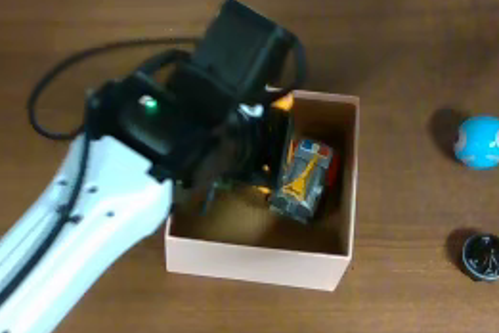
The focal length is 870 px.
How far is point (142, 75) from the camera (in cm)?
55.1
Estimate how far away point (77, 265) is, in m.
0.482
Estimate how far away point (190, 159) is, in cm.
52.3
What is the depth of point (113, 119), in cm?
52.8
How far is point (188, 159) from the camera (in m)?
0.519
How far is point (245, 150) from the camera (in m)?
0.668
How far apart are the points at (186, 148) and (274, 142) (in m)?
0.188
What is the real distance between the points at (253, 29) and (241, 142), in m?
0.106
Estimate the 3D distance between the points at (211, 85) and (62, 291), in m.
0.185
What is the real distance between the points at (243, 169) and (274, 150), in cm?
2.9
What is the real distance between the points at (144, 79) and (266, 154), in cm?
17.9
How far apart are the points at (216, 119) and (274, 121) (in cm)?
16.3
